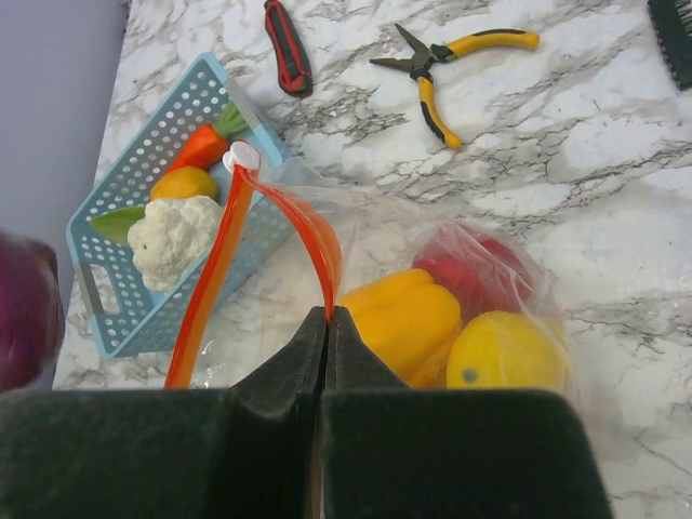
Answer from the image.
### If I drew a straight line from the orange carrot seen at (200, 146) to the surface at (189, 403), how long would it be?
51.9 centimetres

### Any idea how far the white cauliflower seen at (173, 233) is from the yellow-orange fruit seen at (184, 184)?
7.4 centimetres

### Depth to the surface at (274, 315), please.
45.0 centimetres

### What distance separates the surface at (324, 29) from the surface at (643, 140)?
35.4 centimetres

